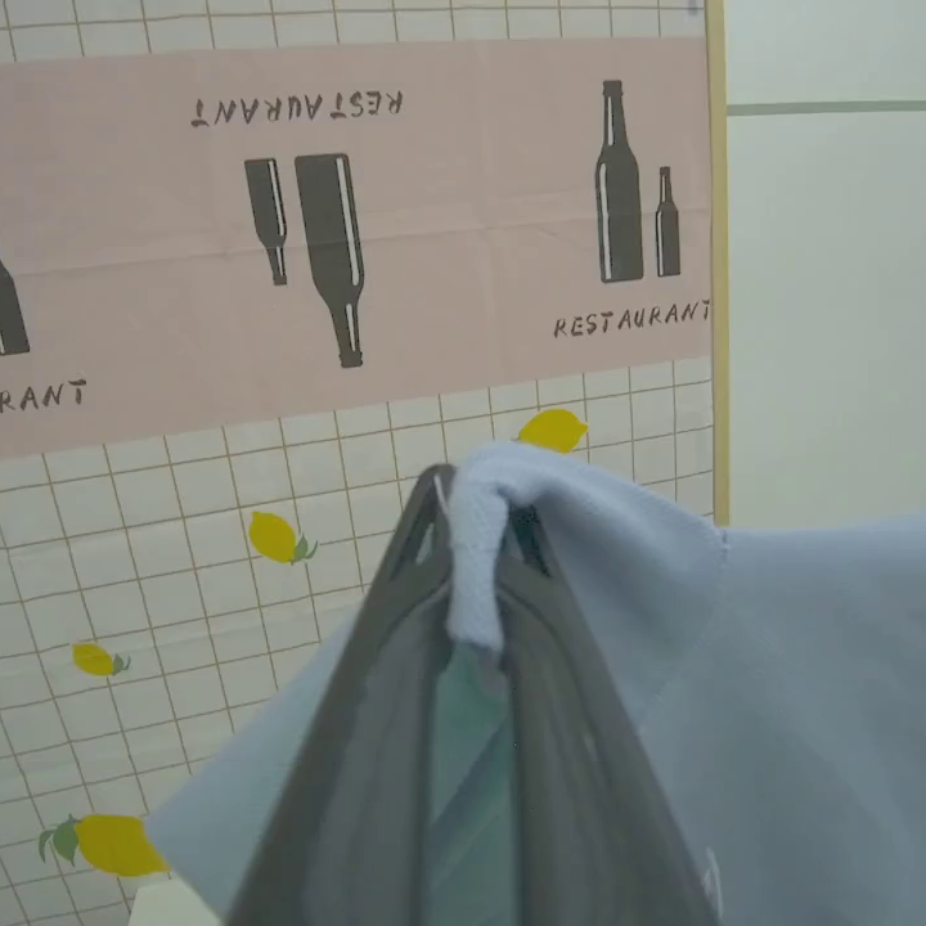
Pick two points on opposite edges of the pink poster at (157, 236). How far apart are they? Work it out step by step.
Real size ≈ 29.5 cm
Opposite edges: (134, 56), (183, 430)
Apparent size = √((183 − 134)² + (430 − 56)²) = 377 px
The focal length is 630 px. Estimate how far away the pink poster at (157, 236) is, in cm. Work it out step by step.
Depth = focal length × real size / apparent size = 630 × 29.5 / 377 = 49.3 cm
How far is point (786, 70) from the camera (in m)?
0.78
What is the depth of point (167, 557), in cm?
56.6
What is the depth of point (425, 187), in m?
0.55
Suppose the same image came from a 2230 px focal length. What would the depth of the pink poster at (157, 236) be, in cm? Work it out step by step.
Depth = focal length × real size / apparent size = 2230 × 29.5 / 377 = 174.5 cm
